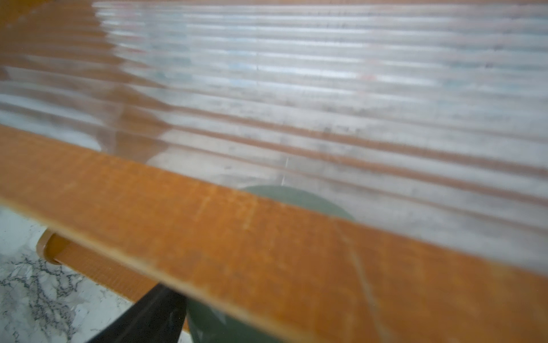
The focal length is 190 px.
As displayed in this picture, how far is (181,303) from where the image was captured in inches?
3.50

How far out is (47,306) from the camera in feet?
0.606

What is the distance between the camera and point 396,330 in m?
0.034

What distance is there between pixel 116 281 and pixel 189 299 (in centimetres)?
12.8

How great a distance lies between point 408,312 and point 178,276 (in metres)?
0.042

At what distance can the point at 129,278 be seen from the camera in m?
0.166

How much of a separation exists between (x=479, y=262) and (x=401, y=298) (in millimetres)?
15

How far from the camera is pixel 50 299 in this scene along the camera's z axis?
0.615 ft

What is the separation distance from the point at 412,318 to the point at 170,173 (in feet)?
0.188

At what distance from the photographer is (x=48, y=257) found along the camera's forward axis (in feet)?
0.573

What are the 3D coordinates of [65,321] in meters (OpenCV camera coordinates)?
(-0.194, 0.129, 0.177)

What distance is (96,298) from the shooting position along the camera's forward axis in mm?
183

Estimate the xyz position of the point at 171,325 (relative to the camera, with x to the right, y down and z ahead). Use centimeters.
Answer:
(-4.5, 6.2, 8.3)

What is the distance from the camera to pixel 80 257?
178 mm

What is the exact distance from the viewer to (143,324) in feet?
0.223

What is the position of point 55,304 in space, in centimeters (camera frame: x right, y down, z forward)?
(-21.2, 12.0, 18.5)
